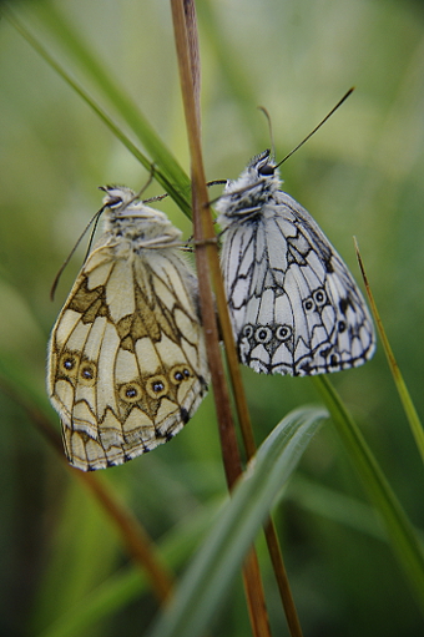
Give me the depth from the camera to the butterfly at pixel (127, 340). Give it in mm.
64 millimeters, roughly.

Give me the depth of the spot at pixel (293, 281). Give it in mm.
68 millimeters, roughly.

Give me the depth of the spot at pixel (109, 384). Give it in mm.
63 millimeters, roughly.

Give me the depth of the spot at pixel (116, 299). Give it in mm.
64 millimeters, roughly.

